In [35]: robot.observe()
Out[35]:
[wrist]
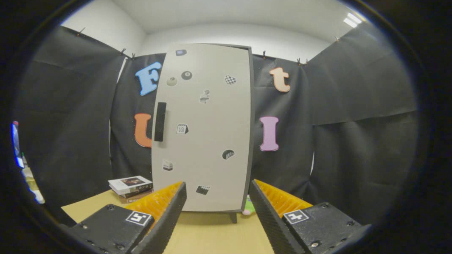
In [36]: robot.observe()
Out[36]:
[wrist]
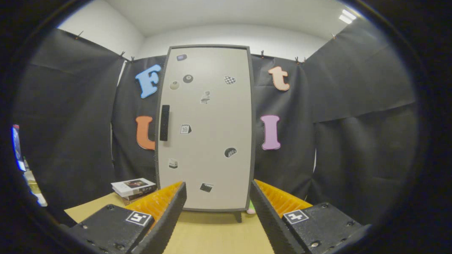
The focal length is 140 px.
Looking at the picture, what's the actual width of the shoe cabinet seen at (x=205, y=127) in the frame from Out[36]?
346 millimeters.
